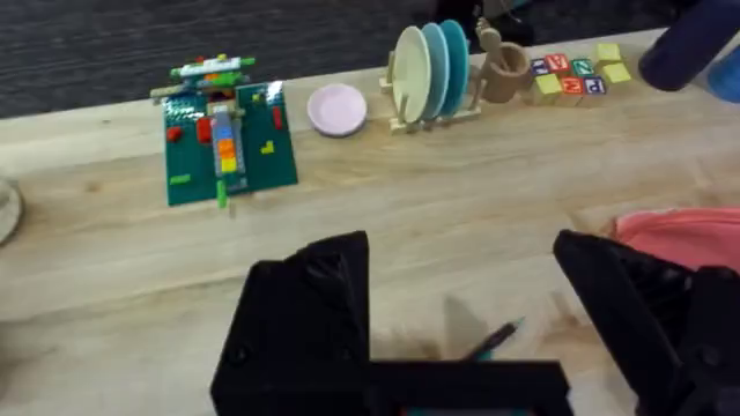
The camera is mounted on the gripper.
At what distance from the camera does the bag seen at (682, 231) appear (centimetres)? 44.7 cm.
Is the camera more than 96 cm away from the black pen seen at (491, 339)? No
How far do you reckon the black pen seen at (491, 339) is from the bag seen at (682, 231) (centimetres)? My estimate is 23.2 cm.
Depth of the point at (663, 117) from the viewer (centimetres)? It's about 60.4 cm away.
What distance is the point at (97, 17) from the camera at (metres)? Close to 1.718 m.
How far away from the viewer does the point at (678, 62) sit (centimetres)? 58.4 cm.
